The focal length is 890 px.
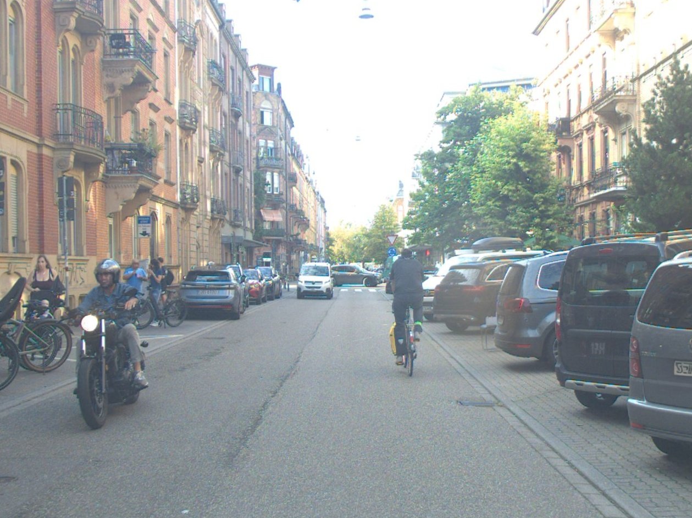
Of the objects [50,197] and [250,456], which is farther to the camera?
[50,197]

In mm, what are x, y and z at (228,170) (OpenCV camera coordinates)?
(-7362, -5281, 55870)

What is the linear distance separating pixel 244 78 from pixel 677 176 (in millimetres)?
44843

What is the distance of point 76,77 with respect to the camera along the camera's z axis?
2589 centimetres

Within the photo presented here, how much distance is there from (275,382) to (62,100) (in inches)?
608

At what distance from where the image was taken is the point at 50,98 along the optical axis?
23.2 m

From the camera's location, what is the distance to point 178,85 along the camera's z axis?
133 ft

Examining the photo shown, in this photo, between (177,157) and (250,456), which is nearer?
(250,456)

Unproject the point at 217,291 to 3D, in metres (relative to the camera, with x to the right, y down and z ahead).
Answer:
(-3.73, 0.89, 26.00)

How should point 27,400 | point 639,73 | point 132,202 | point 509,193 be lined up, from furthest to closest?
point 509,193 > point 639,73 > point 132,202 > point 27,400

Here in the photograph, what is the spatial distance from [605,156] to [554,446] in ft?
122

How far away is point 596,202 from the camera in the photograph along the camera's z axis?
43870 mm

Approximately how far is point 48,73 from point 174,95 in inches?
669

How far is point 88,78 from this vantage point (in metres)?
26.5

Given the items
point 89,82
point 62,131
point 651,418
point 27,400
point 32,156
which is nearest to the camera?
point 651,418

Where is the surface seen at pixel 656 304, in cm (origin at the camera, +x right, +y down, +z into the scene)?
(238, 34, 672)

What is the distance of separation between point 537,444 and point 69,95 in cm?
2026

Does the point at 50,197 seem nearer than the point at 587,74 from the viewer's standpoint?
Yes

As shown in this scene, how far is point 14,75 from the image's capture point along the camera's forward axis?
2170 centimetres

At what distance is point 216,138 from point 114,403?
44.3 meters

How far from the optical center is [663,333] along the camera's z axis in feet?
21.3

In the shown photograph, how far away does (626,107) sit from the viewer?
37140 millimetres

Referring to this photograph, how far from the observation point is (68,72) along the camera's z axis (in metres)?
24.9
